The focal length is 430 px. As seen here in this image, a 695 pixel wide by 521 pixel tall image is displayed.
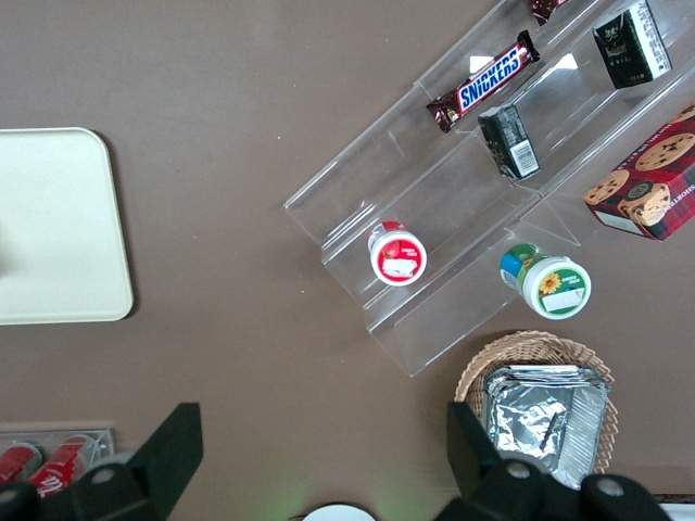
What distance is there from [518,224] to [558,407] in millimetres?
267

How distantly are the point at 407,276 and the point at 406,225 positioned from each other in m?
0.208

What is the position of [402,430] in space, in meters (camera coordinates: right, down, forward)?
(0.074, 0.268, 0.668)

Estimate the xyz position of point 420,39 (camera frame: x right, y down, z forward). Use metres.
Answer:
(0.081, -0.265, 0.525)

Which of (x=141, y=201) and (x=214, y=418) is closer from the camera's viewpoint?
(x=141, y=201)

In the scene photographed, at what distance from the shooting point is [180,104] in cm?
53.5

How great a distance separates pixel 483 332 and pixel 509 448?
166mm

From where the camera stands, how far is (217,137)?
54.6 cm

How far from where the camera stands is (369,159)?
558 mm

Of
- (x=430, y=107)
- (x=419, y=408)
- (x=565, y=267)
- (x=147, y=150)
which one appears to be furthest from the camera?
(x=419, y=408)

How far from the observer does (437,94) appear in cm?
53.9

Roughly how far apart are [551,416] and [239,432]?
0.456 m

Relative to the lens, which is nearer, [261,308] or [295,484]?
[261,308]

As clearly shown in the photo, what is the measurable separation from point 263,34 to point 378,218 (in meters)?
0.262

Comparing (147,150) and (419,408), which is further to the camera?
(419,408)

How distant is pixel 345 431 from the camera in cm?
66.6

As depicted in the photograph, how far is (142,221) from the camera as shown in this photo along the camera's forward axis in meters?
0.574

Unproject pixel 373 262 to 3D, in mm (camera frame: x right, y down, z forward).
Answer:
(17, 4, 393)

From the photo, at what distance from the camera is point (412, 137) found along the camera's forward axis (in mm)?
554

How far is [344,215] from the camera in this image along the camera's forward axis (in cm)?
57.8

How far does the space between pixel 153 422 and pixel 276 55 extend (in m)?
0.554

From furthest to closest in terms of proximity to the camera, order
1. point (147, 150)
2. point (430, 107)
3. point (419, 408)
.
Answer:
point (419, 408) → point (147, 150) → point (430, 107)

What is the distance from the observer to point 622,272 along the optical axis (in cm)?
61.3
